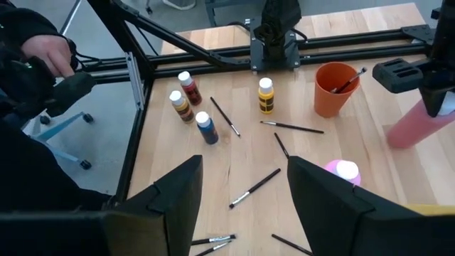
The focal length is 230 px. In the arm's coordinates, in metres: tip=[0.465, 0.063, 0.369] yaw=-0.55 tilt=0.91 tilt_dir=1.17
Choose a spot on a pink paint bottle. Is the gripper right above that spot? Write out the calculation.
Pink paint bottle: pixel (417, 125)
Where the gripper would land: (271, 238)
Error right in the image ≈ 0.251 m
Error up in the image ≈ 0.150 m
Image right, in the arm's axes = (cos(yaw), sin(yaw)) = (cos(-0.55), sin(-0.55)) = (0.853, -0.523)
Image up, in the arm's axes = (-sin(yaw), cos(yaw)) = (0.523, 0.853)
Move = error right × image right + error up × image up = 0.251 × (0.853, -0.523) + 0.150 × (0.523, 0.853) = (0.293, -0.003) m
Target = tip + move = (0.465, 0.063) + (0.293, -0.003) = (0.758, 0.060) m
Distance to move = √(0.293² + (-0.003)²) = 0.293 m
Lined up (within 0.02 m)? 0.293 ≥ 0.02, so no
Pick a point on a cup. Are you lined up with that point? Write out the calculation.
Cup: pixel (335, 73)
Where the gripper would land: (271, 238)
Error right in the image ≈ 0.163 m
Error up in the image ≈ 0.298 m
Image right, in the arm's axes = (cos(yaw), sin(yaw)) = (cos(-0.55), sin(-0.55)) = (0.853, -0.523)
Image up, in the arm's axes = (-sin(yaw), cos(yaw)) = (0.523, 0.853)
Move = error right × image right + error up × image up = 0.163 × (0.853, -0.523) + 0.298 × (0.523, 0.853) = (0.295, 0.169) m
Target = tip + move = (0.465, 0.063) + (0.295, 0.169) = (0.760, 0.232) m
Distance to move = √(0.295² + 0.169²) = 0.340 m
Lined up (within 0.02 m)? 0.340 ≥ 0.02, so no
